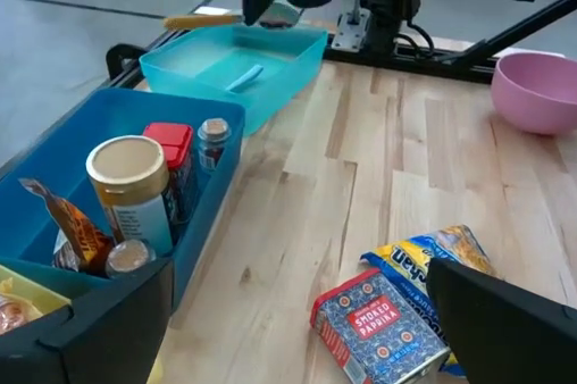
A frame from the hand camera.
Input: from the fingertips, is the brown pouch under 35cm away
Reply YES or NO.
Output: YES.
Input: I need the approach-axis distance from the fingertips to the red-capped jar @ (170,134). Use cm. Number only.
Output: 26.1
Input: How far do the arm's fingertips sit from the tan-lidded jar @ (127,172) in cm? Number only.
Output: 21.6
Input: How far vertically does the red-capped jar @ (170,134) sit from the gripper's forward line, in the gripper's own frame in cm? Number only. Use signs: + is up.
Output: 0.1
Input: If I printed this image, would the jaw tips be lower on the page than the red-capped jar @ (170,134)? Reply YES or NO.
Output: YES.
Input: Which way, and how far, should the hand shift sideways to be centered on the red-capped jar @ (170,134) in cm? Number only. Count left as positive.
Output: 10.8
